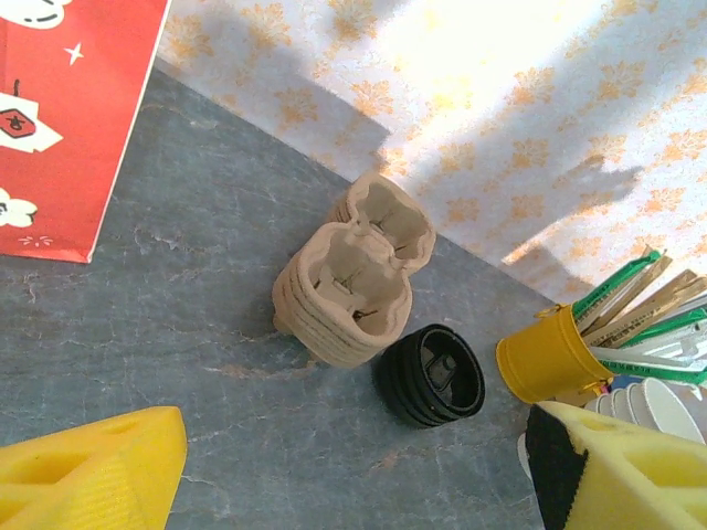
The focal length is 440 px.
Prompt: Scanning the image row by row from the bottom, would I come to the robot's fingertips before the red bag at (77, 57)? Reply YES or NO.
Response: YES

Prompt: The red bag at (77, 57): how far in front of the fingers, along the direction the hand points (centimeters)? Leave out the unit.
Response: 14.8

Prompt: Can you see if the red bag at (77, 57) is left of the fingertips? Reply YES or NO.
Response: YES

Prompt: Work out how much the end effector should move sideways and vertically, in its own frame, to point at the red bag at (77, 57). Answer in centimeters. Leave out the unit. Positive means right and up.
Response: [-12.7, 7.2]

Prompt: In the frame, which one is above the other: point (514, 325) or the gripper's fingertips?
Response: point (514, 325)

